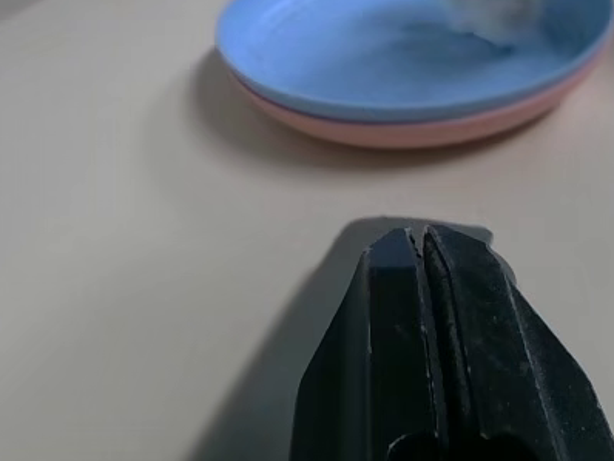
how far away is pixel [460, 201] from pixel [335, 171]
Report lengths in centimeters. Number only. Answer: 5.6
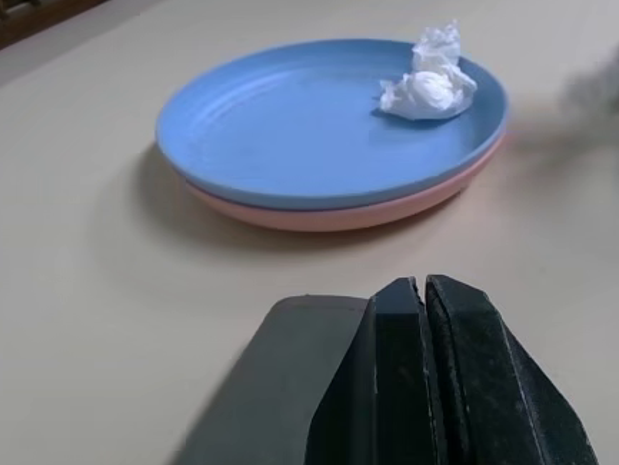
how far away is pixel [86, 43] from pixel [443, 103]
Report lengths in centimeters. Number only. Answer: 39.2
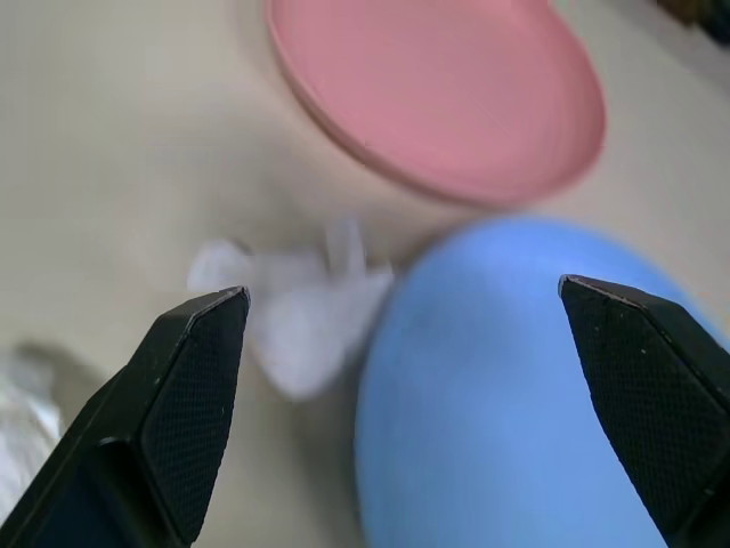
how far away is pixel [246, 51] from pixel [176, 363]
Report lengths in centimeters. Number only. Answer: 19.4
